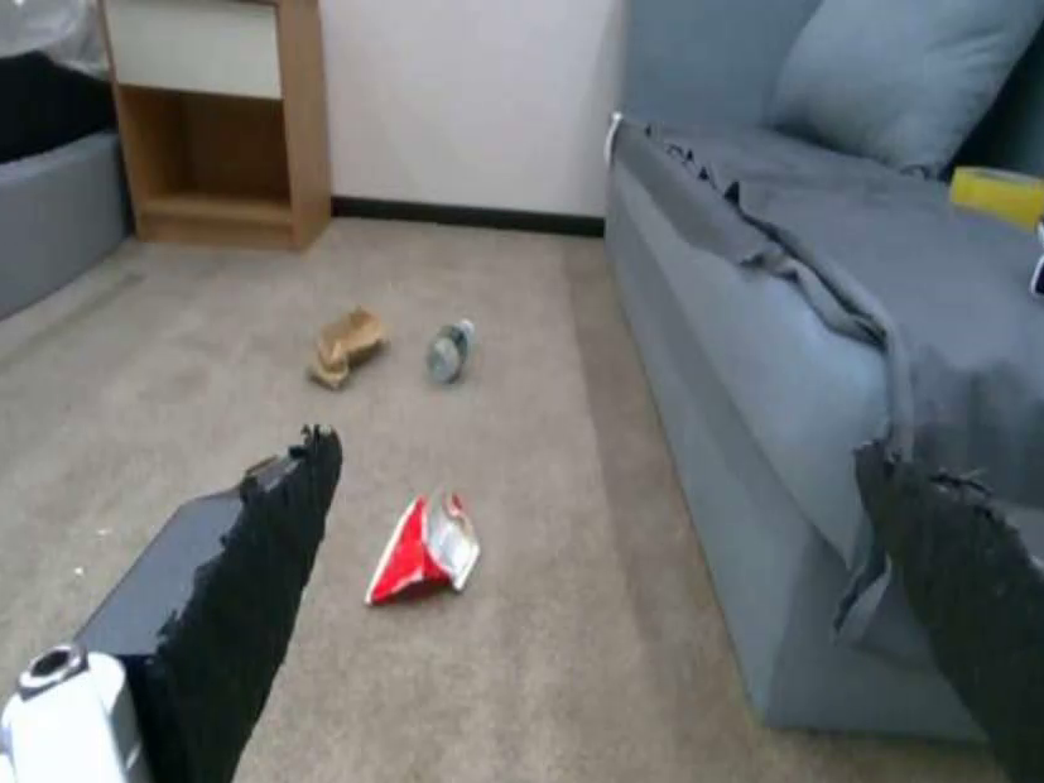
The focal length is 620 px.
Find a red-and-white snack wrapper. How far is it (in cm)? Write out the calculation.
Position in the image: (431, 551)
Opposite edges: (391, 539), (467, 577)
Apparent span = sqrt((467 - 391)**2 + (577 - 539)**2) = 85 px
Physical span ~ 10.0 cm
Depth = focal length * physical span / apparent span = 620 * 10.0 / 85 = 72.9 cm
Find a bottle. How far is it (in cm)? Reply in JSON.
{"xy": [452, 342], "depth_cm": 108.3}
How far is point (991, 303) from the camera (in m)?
0.517
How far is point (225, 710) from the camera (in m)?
0.081
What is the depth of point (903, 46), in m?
1.094
